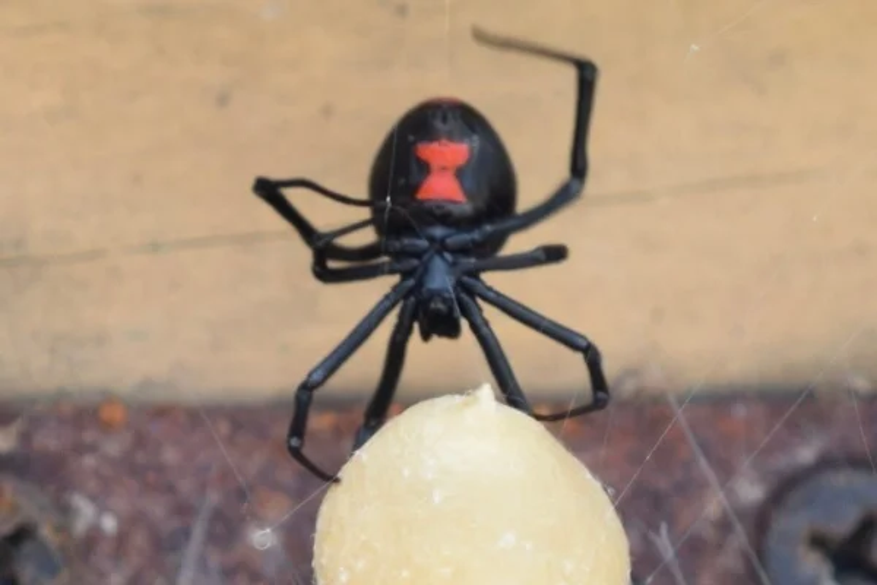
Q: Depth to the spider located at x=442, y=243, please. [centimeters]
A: ~8.5 centimeters.
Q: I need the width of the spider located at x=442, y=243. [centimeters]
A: ~1.7 centimeters.
